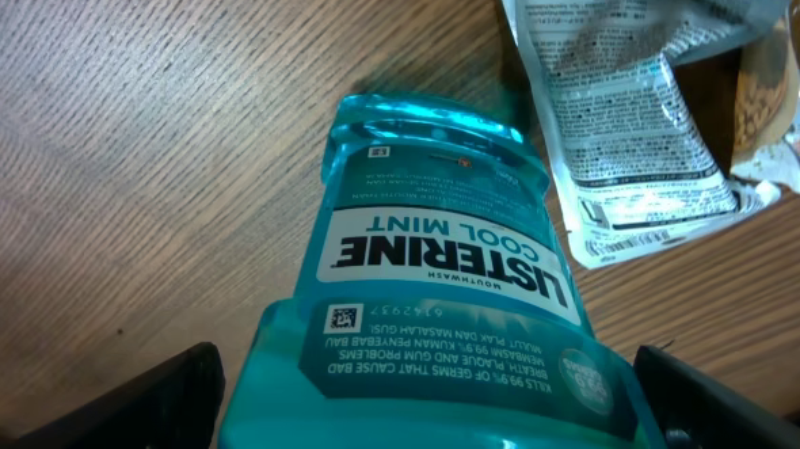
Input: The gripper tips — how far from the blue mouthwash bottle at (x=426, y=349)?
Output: about 0.032 m
